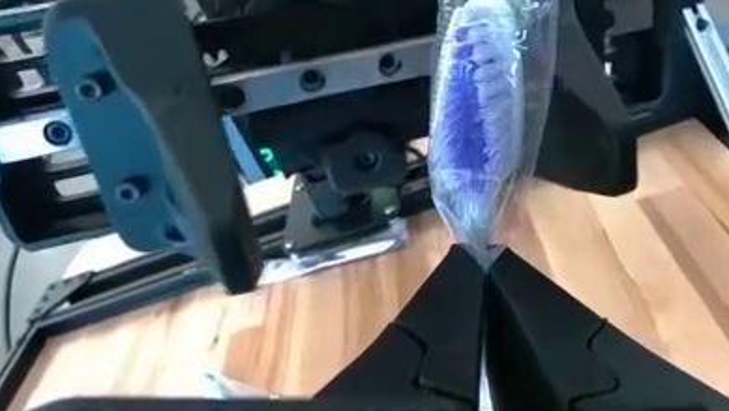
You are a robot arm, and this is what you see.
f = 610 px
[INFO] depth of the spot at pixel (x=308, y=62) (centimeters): 16.5
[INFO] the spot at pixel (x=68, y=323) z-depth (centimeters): 71.0
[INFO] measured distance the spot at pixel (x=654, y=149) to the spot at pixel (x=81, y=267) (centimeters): 68.7
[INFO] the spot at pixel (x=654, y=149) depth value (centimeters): 56.2
